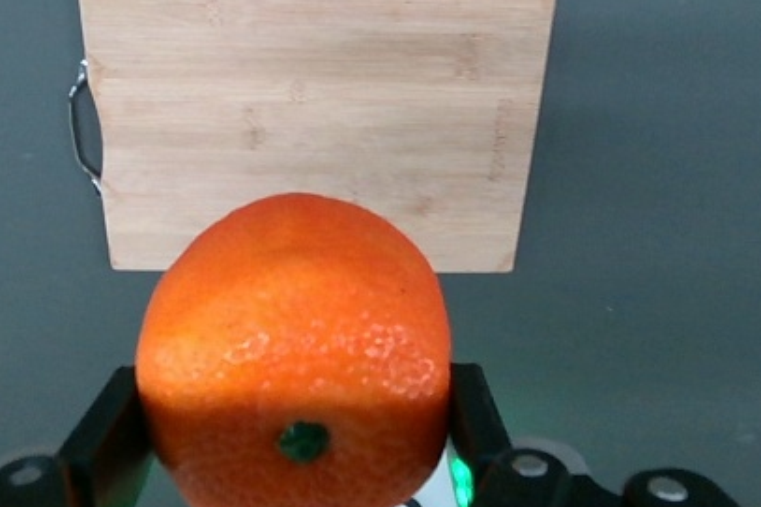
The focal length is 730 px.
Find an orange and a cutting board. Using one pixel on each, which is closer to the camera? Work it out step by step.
Orange: at (296, 341), depth ≈ 12.8 cm
Cutting board: at (384, 94), depth ≈ 53.3 cm
Compare the depths: 12.8 < 53.3
Answer: orange
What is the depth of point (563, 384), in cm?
67.2
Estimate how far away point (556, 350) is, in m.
0.655
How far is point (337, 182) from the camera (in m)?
0.563
